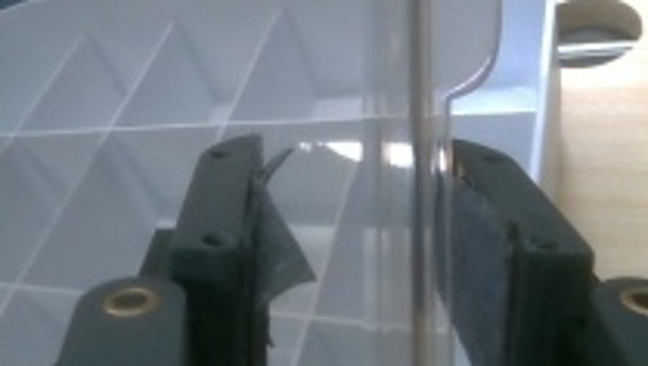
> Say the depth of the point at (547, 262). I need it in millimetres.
75
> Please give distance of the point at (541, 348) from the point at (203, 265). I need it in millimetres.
38
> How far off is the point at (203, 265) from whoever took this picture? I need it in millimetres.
72
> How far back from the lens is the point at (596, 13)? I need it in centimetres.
32.9
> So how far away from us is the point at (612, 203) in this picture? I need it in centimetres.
25.9
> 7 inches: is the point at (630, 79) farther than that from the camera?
Yes
